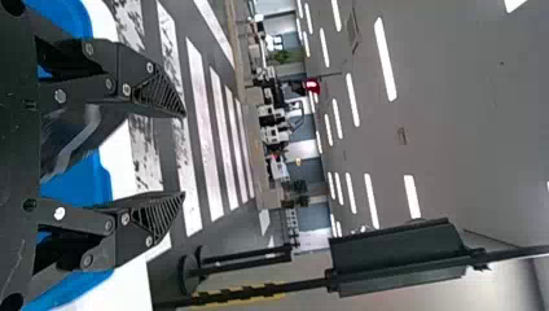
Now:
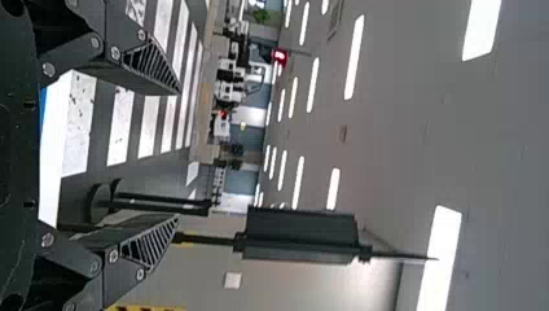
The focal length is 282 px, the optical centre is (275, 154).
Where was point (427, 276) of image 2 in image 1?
out of view
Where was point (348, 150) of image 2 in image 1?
[414, 151]
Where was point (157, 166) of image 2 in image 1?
[231, 224]
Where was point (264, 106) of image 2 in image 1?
[313, 136]
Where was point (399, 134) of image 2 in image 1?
[465, 115]
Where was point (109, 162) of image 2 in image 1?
[188, 233]
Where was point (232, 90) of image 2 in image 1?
[277, 131]
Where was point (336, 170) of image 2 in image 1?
[407, 177]
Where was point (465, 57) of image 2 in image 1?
[510, 8]
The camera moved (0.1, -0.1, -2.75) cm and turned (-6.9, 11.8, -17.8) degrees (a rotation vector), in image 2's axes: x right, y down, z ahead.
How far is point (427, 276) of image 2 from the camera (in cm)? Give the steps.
Same point in image 1: out of view, so can't triangulate
Depth by eye ~ 221.7 cm
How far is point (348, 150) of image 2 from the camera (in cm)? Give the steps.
Same point in image 1: (414, 151)
Lens distortion: small
Without the rotation = (414, 151) rotated by (6.9, -11.8, 17.8) degrees = (348, 150)
Shift in x = 348 - 348 = 0 px, too small to triangulate
Depth by eye ~ 408.7 cm
